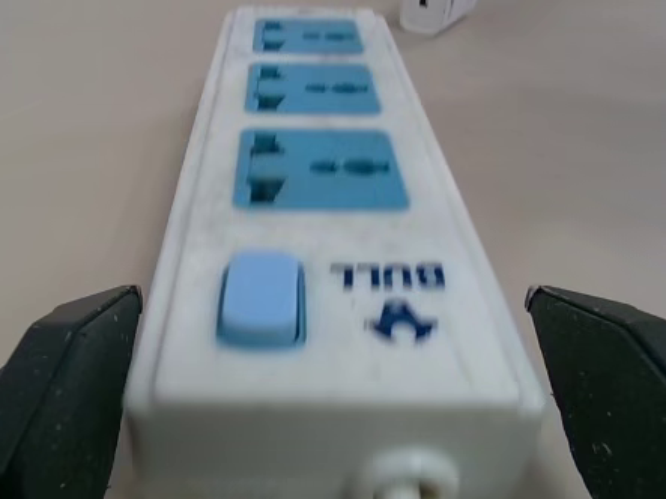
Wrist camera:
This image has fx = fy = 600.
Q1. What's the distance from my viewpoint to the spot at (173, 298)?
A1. 9.6 centimetres.

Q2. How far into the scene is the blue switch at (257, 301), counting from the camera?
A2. 9.2 centimetres.

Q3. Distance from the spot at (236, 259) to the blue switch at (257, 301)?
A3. 1.1 centimetres.

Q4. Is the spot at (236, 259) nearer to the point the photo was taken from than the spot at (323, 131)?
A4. Yes.

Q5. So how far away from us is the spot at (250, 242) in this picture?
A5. 10.8 centimetres.

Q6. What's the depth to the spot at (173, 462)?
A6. 8.6 centimetres.

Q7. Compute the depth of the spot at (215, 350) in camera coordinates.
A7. 8.7 centimetres.

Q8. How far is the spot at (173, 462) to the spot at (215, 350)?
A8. 1.8 centimetres.

